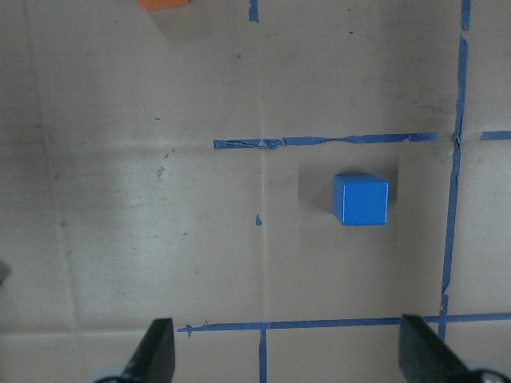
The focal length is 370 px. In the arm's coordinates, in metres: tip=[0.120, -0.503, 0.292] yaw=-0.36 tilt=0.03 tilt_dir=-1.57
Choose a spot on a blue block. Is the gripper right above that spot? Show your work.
Blue block: pixel (361, 195)
Spot straight below the gripper: (265, 205)
Gap right in the picture: about 0.103 m
Gap up in the picture: about 0.017 m
Picture right, in the arm's axes = (cos(yaw), sin(yaw)) = (cos(-0.36), sin(-0.36)) = (0.936, -0.352)
Picture up, in the arm's axes = (-sin(yaw), cos(yaw)) = (0.352, 0.936)
Move = gap right * picture right + gap up * picture up = 0.103 * (0.936, -0.352) + 0.017 * (0.352, 0.936) = (0.102, -0.020) m
Target = tip + move = (0.120, -0.503) + (0.102, -0.020) = (0.222, -0.523) m
Distance to move = sqrt(0.102^2 + (-0.020)^2) = 0.104 m
Lined up (within 0.02 m)? 0.104 >= 0.02, so no
